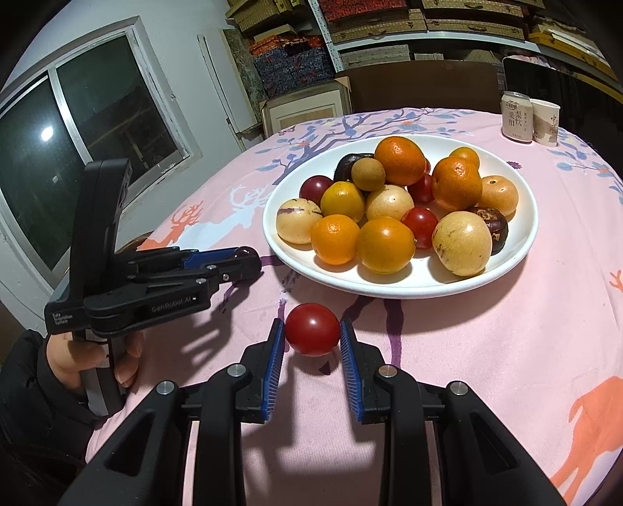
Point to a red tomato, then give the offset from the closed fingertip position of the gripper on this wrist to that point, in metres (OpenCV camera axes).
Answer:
(312, 330), offset (-0.001, -0.004, -0.012)

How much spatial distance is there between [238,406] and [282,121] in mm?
1630

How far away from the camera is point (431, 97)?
0.895 m

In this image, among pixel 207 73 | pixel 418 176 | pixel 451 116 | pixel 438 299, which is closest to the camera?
pixel 438 299

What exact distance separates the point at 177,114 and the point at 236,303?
1431 mm

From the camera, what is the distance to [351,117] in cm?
53.2

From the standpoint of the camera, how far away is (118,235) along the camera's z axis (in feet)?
2.971

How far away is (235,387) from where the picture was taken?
69 millimetres

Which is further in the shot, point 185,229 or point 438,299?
point 185,229

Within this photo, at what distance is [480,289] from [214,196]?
408 mm

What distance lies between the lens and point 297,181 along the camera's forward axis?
0.870 ft

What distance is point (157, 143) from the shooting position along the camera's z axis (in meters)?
1.069

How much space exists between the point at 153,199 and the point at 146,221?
0.415 feet

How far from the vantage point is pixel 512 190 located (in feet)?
0.458

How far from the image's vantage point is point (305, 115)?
1254 millimetres

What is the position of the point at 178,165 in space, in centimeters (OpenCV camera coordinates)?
(-78.2, -58.3, 115.2)

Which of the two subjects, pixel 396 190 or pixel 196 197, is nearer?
pixel 396 190

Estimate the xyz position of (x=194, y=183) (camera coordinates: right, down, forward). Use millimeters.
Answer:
(-702, -488, 1241)

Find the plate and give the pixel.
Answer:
[526,218]
